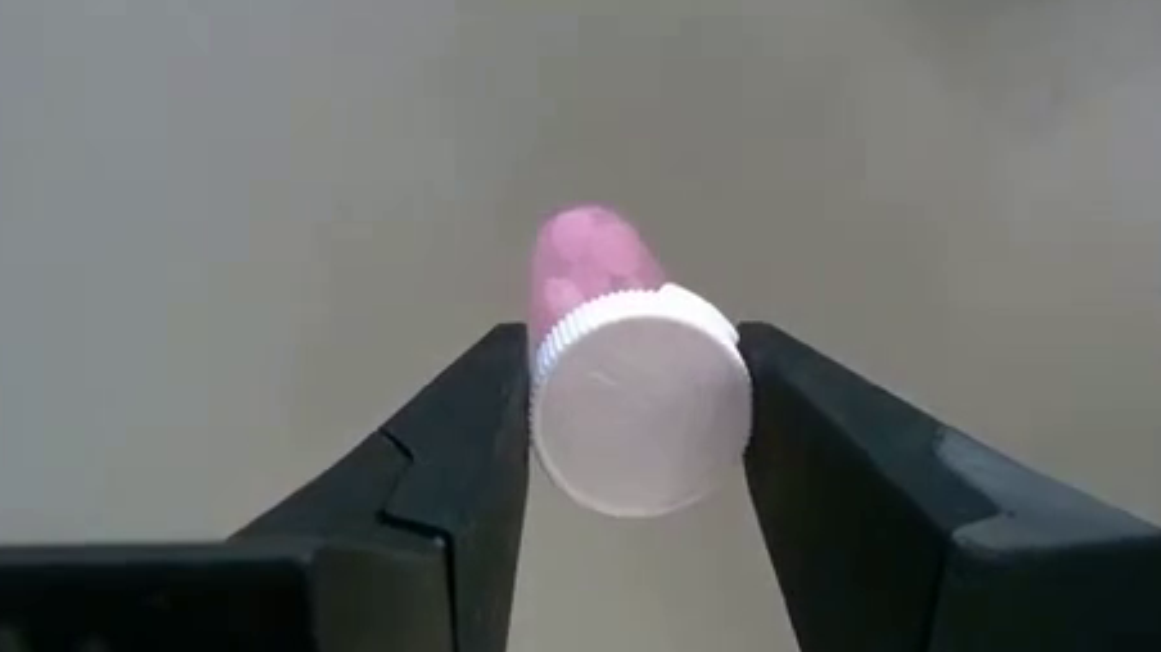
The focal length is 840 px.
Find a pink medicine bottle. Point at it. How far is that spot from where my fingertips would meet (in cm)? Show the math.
Where the fingertips would meet: pixel (657, 374), depth ≈ 10.9 cm
Pink medicine bottle: pixel (617, 373), depth ≈ 8.9 cm
Ahead = object depth − fingertip depth = 8.9 − 10.9 = -2.0 cm
Right of the fingertips ≈ -0.6 cm
Down from the fingertips ≈ -0.4 cm
Total distance = √(ahead² + right² + down²) = √((-2.0)² + (-0.6)² + (-0.4)²) = 2.1 cm
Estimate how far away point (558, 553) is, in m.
0.202
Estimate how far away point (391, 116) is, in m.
0.205
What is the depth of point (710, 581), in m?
0.202
